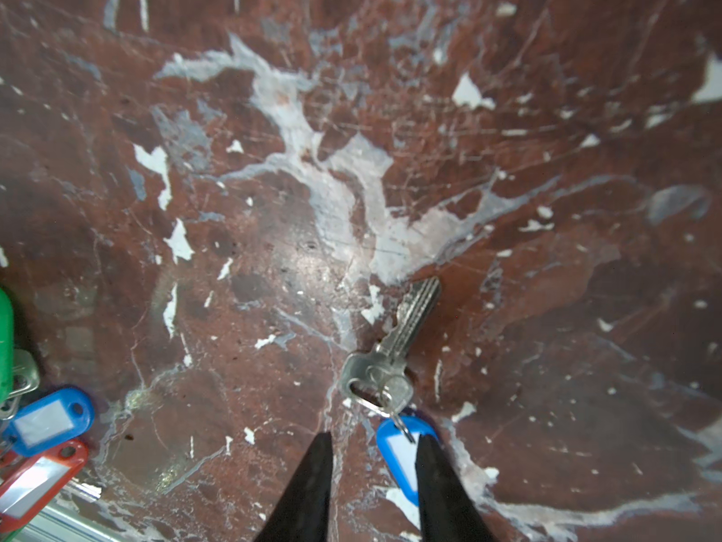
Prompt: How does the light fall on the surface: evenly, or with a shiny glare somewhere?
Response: Soft glare near the centre

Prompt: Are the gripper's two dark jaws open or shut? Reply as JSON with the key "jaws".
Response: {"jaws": "open"}

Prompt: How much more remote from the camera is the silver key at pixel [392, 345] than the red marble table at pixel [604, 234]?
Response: 1.0 in behind.

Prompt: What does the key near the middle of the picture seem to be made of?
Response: Silvery metal

